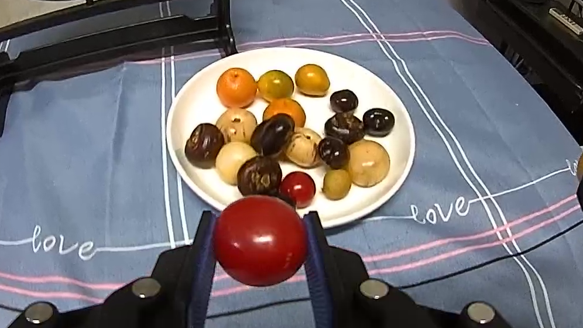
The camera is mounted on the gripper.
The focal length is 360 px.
From where the picture was taken, the white plate is about 40 cm away.
The real-world width of the dark red tomato @ (259, 239) is close to 3 cm.
